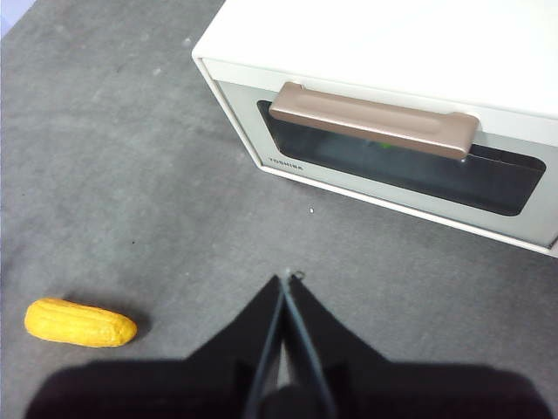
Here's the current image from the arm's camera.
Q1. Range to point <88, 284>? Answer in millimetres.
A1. approx. 472 millimetres

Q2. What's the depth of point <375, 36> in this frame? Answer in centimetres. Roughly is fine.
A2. approx. 26 centimetres

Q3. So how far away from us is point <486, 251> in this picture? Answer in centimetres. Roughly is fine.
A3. approx. 38 centimetres

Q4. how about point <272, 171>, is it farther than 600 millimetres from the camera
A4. no

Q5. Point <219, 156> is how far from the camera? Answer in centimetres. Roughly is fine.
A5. approx. 51 centimetres

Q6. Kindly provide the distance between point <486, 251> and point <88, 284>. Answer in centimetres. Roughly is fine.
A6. approx. 44 centimetres

